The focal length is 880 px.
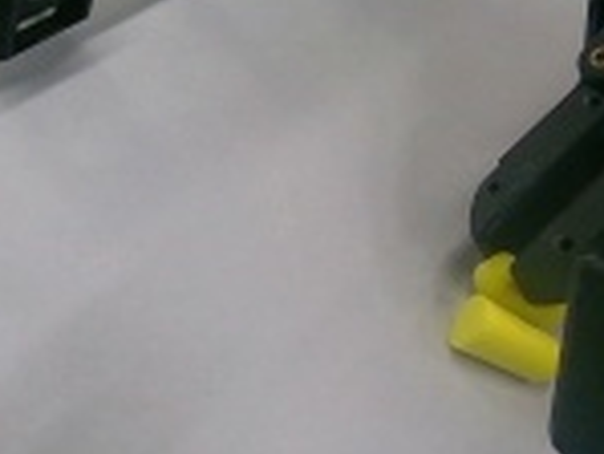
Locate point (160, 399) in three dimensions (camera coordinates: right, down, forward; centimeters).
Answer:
(-2.6, 3.1, 15.7)

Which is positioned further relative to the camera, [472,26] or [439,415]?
[472,26]

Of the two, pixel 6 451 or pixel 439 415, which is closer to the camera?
pixel 6 451

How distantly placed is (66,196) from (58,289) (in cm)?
2.2

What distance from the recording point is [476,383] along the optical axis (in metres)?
0.196

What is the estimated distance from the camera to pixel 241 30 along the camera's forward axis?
23.0cm

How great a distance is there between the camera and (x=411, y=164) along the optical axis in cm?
22.9

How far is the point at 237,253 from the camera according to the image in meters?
0.186

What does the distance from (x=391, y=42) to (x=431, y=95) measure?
2.0 cm

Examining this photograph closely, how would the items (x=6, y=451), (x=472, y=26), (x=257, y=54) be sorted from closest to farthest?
(x=6, y=451), (x=257, y=54), (x=472, y=26)

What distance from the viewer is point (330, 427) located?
0.171 meters

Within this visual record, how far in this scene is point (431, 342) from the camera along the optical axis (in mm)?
197

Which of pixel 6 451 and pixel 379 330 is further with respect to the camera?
pixel 379 330

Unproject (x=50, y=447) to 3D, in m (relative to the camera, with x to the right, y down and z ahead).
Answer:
(-0.042, 0.037, 0.142)

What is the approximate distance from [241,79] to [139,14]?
29 millimetres

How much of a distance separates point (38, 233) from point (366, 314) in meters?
0.072

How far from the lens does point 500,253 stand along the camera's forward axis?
204 mm

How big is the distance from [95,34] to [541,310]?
0.118 meters

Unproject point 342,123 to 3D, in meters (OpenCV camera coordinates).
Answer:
(0.009, -0.025, 0.226)

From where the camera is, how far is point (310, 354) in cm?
17.9

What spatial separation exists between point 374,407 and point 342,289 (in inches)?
1.09

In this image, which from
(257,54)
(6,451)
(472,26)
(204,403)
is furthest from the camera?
(472,26)

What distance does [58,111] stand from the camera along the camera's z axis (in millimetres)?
186
